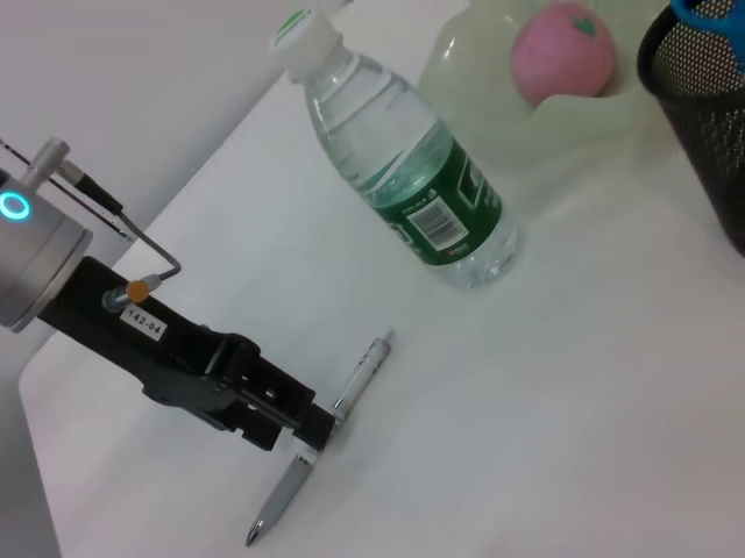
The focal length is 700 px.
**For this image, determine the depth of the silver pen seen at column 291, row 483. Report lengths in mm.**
398 mm

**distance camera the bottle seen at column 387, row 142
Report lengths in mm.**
350 mm

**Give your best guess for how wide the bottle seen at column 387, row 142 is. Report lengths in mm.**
57 mm

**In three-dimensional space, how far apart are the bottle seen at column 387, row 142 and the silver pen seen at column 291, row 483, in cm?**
19.6 cm

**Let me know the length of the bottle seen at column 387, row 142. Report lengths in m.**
0.178 m

